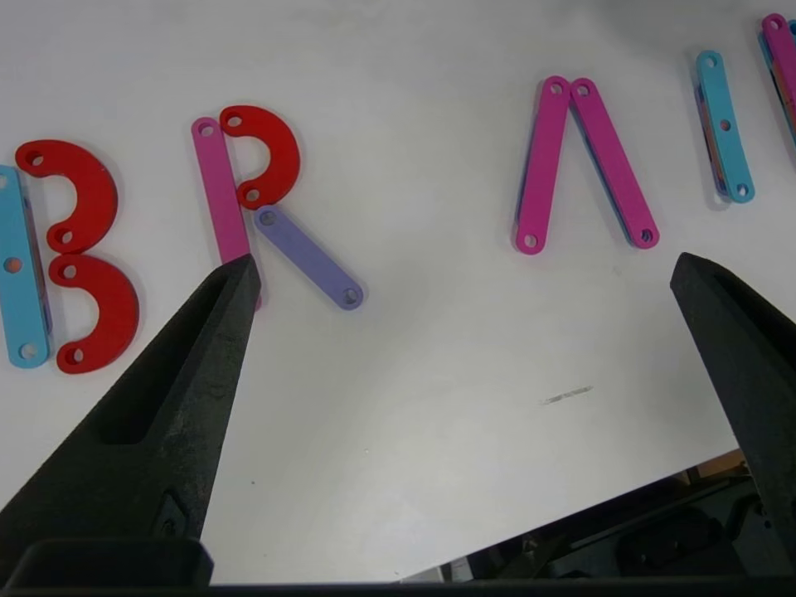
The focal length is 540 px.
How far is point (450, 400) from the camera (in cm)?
34.6
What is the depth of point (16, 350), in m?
0.301
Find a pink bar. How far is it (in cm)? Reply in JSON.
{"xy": [643, 235], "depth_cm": 37.9}
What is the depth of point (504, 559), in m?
0.443
